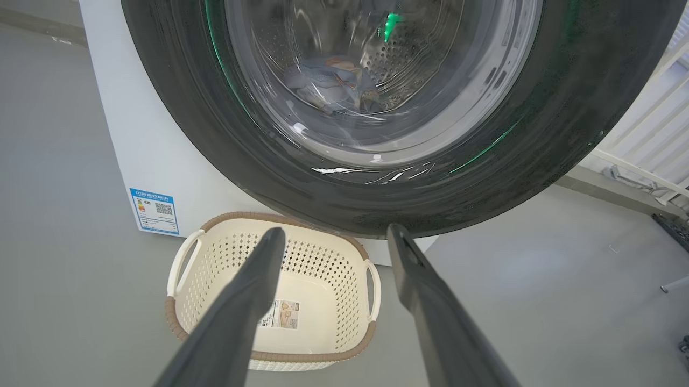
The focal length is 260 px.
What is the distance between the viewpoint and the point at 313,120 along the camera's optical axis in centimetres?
36.6

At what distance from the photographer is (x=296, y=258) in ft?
1.700

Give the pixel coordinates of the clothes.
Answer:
(329, 80)

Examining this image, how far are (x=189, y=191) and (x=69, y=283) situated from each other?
242mm

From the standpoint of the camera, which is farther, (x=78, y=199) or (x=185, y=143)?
(x=78, y=199)

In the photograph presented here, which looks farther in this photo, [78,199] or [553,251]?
[553,251]

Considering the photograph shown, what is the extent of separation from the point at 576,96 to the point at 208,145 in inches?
15.44

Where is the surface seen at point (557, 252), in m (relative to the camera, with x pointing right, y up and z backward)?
(0.745, -0.227, -0.880)

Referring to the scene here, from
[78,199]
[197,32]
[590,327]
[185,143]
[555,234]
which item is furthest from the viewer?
[555,234]

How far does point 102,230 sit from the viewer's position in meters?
0.469

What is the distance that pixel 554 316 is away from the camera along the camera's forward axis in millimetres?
665

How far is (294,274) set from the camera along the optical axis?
0.531 meters

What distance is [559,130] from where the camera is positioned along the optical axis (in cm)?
24.2

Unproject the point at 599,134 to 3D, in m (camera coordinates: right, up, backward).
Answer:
(0.234, 0.048, -0.226)

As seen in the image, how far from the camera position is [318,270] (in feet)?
1.741

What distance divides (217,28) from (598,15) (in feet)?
1.144

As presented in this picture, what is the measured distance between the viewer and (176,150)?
1.188ft

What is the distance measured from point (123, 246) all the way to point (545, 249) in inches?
46.07
